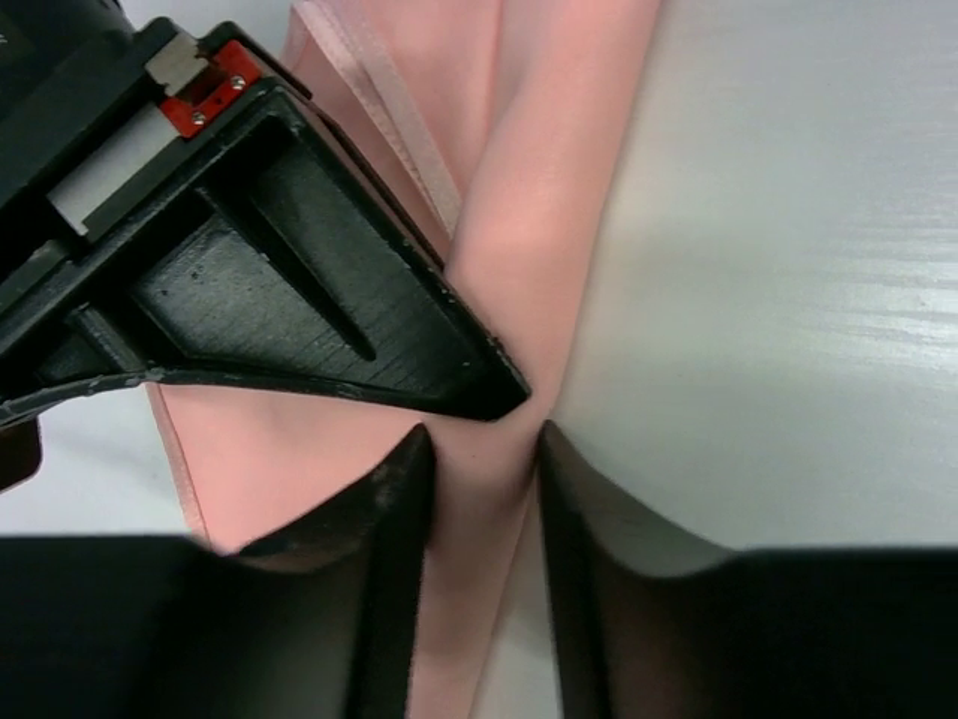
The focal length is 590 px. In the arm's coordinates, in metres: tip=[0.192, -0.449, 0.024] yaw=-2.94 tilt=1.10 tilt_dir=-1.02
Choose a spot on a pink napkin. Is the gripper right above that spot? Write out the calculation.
Pink napkin: pixel (487, 108)
Where the gripper would land: (480, 435)
Offset right in the picture ≈ -0.001 m
Offset up in the picture ≈ 0.090 m
Picture right, in the arm's axes = (cos(yaw), sin(yaw)) = (cos(-2.94), sin(-2.94)) = (-0.980, -0.200)
Picture up, in the arm's axes = (-sin(yaw), cos(yaw)) = (0.200, -0.980)
Move = offset right · picture right + offset up · picture up = -0.001 · (-0.980, -0.200) + 0.090 · (0.200, -0.980) = (0.019, -0.088) m
Target = tip + move = (0.192, -0.449) + (0.019, -0.088) = (0.211, -0.537) m
Length of the move = √(0.019² + (-0.088)²) = 0.090 m
Lined up (within 0.02 m)? 0.090 ≥ 0.02, so no
